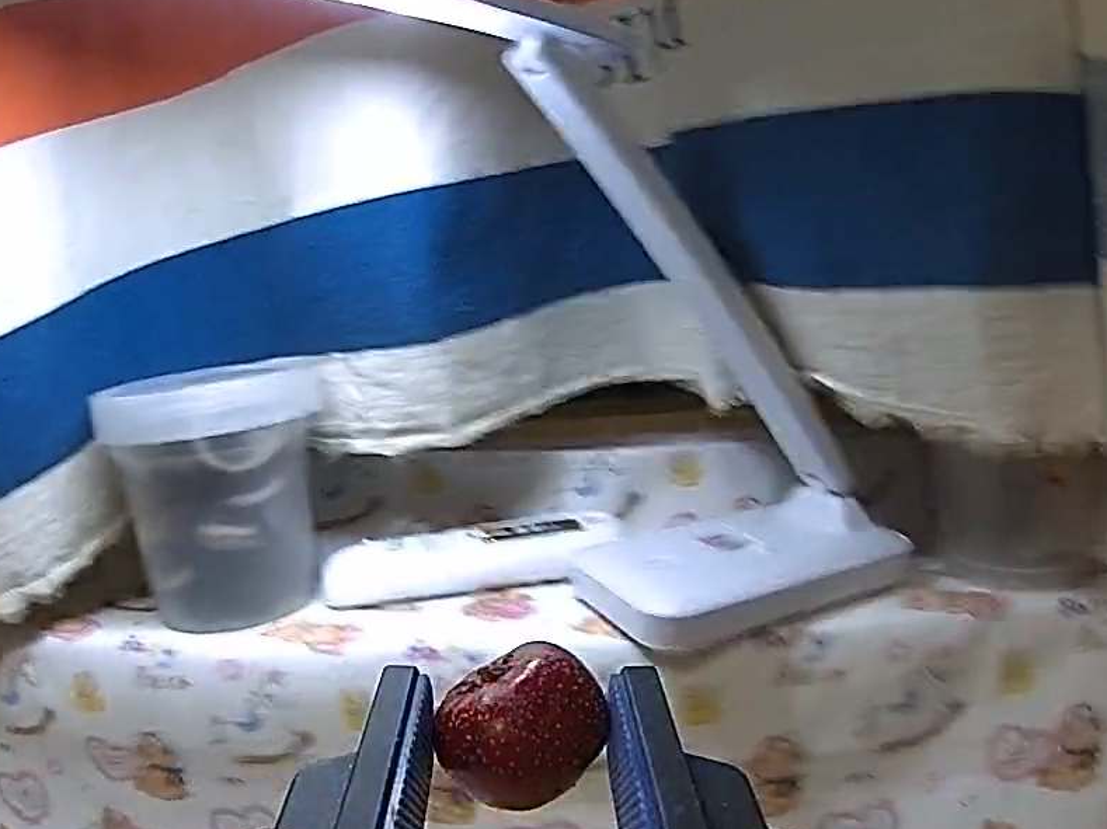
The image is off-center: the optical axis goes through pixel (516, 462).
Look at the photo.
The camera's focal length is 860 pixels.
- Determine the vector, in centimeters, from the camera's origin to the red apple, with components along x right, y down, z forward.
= (0.0, 3.5, 11.3)
